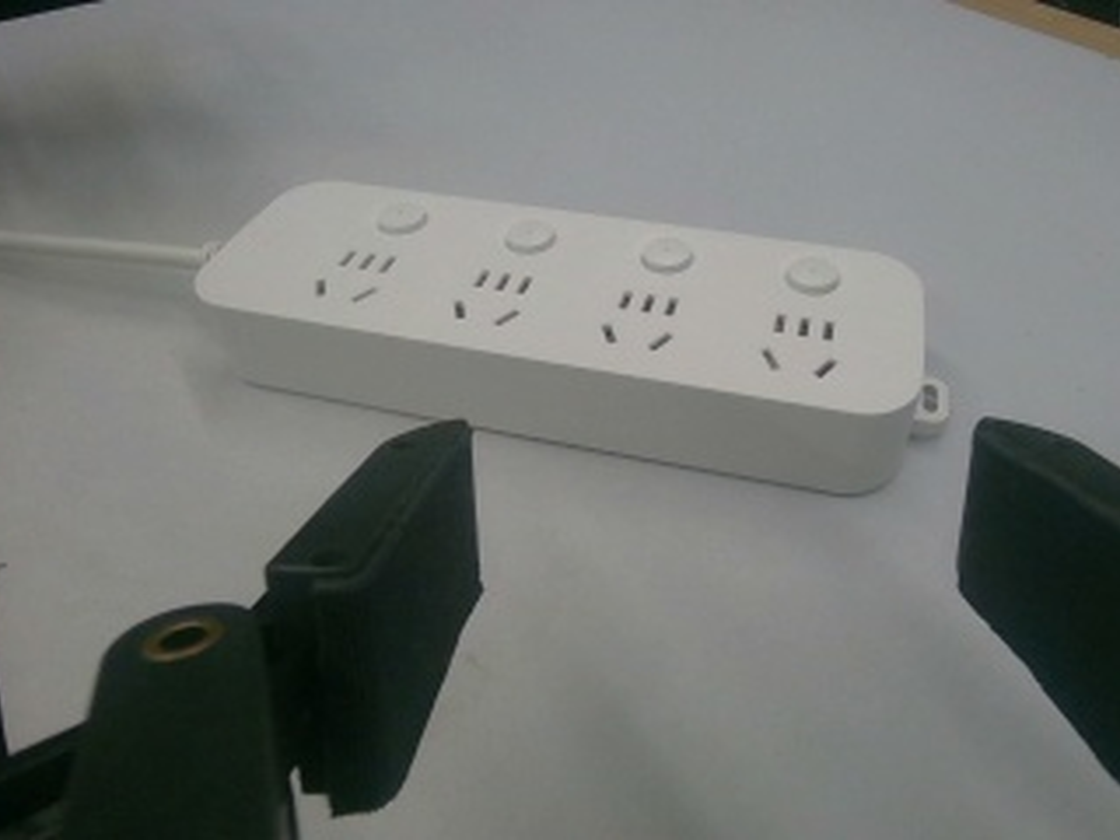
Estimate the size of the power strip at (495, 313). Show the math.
Real size ≈ 21.5 cm
Opposite edges: (206, 265), (942, 388)
Size in pixels = √((942 − 206)² + (388 − 265)²) = 746 px
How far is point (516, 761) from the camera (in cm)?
15.5
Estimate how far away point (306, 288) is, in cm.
21.2
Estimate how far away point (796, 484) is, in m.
0.200
